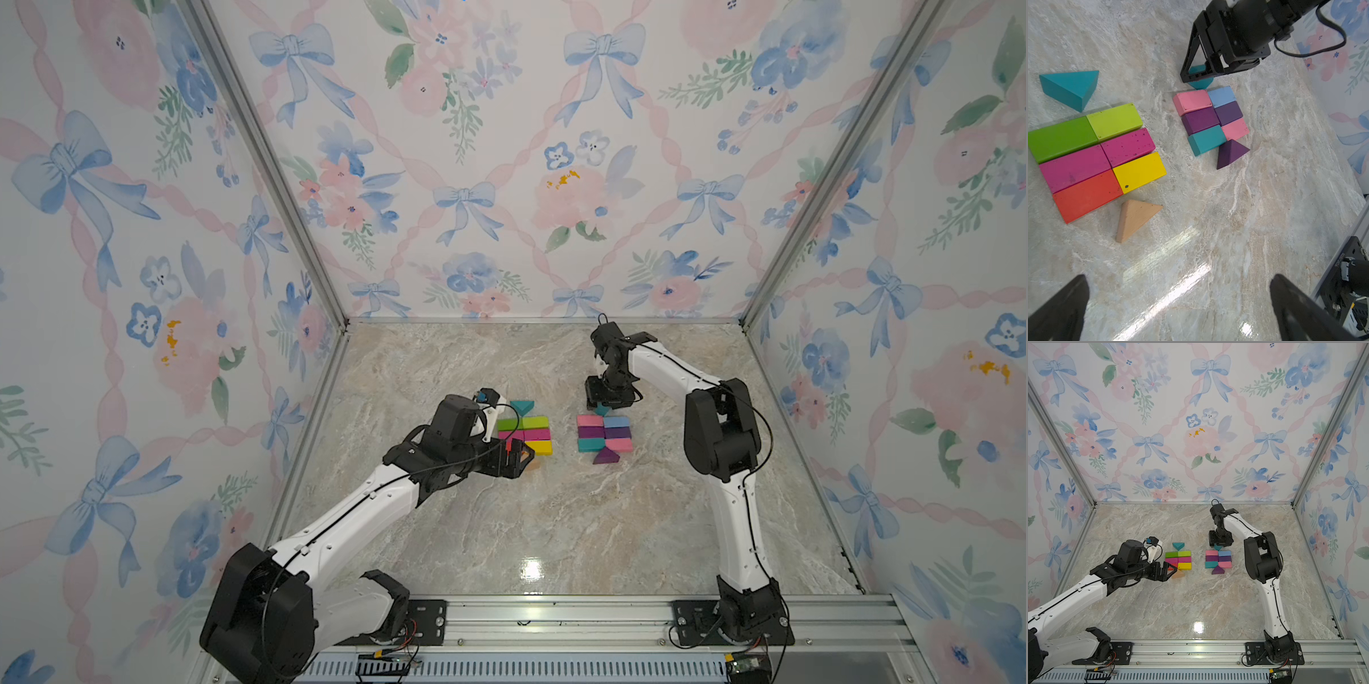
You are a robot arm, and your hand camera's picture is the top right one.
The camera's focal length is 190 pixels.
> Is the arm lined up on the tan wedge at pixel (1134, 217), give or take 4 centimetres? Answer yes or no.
no
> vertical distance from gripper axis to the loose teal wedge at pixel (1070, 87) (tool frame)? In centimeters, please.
up 7.4 centimetres
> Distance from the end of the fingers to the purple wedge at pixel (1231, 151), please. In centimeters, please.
roughly 22.4 centimetres
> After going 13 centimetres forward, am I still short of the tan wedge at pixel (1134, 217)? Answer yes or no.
no
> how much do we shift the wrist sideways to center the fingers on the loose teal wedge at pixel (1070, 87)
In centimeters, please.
left 11.3 centimetres
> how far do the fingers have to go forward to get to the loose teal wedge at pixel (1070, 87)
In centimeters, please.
roughly 15.1 centimetres
